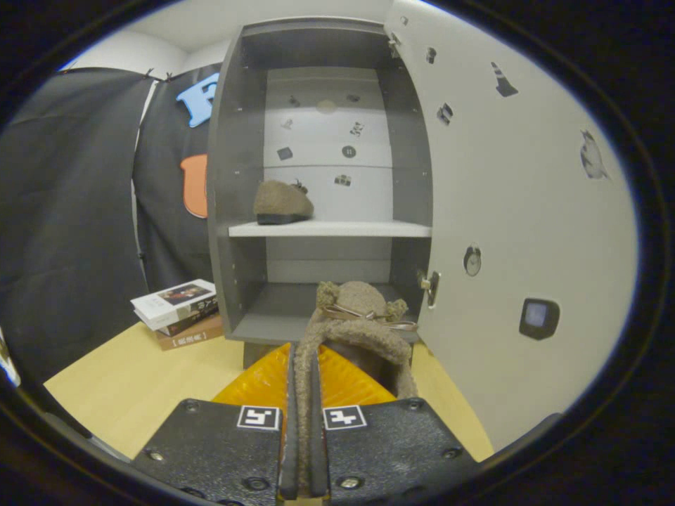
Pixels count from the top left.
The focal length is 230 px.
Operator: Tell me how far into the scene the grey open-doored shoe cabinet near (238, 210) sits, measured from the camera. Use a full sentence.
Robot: In this image, the depth of the grey open-doored shoe cabinet near (238, 210) is roughly 383mm.
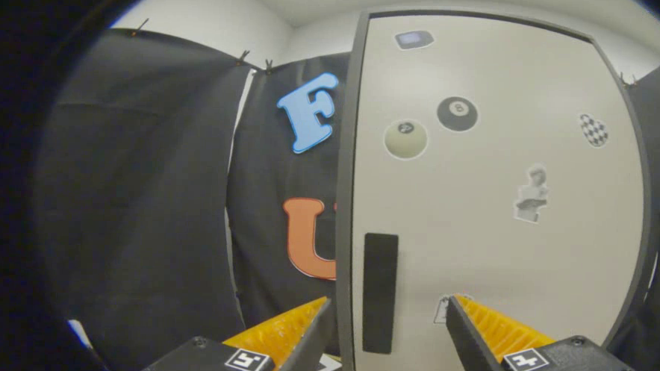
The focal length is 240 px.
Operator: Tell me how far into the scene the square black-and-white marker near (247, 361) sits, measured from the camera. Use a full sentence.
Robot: In this image, the depth of the square black-and-white marker near (247, 361) is roughly 64mm.
